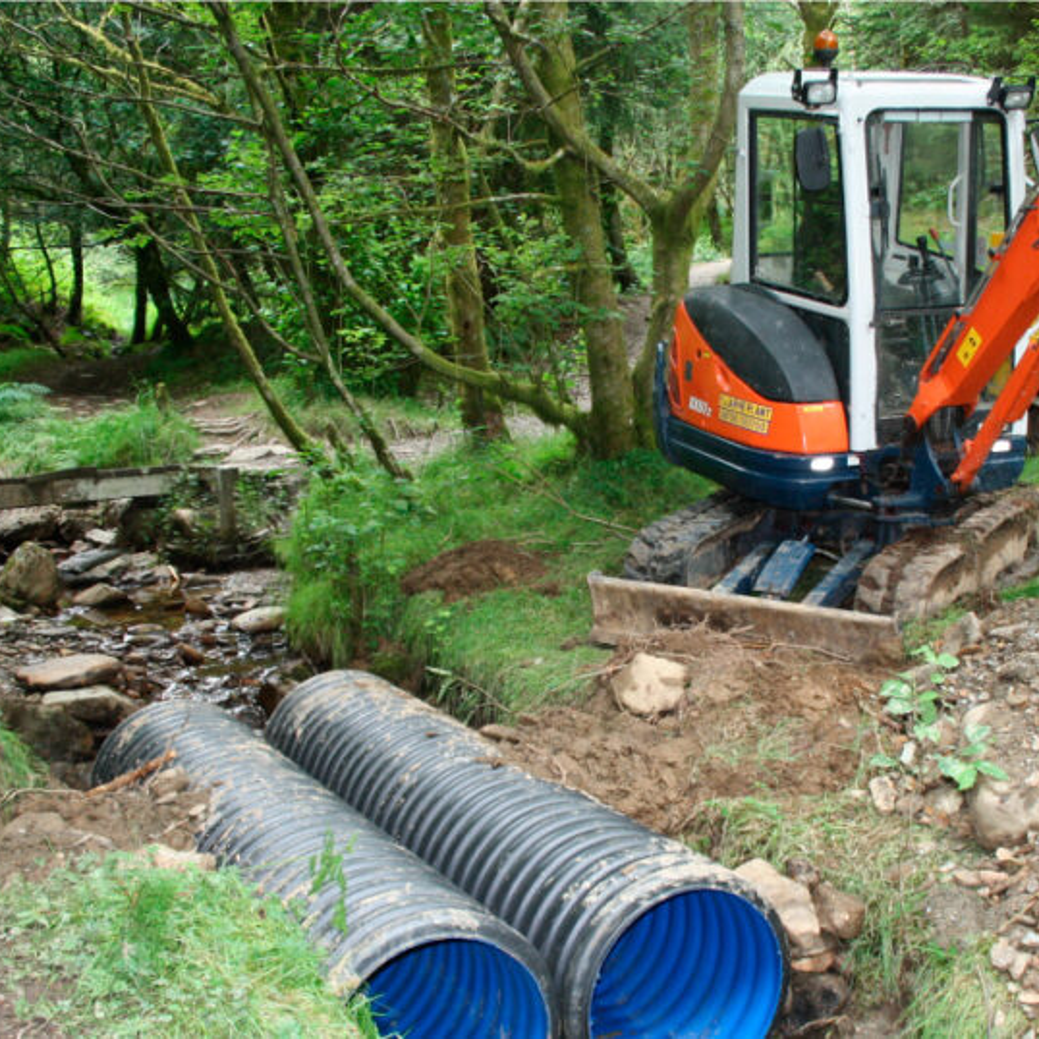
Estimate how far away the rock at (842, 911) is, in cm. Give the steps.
Edges: (838, 889), (838, 940)
Real size: about 18.7 cm
Apparent size = 940 - 889 = 51 px
Focal length: about 1310 px
Depth = focal length * real size / apparent size = 1310 * 18.7 / 51 = 480.3 cm
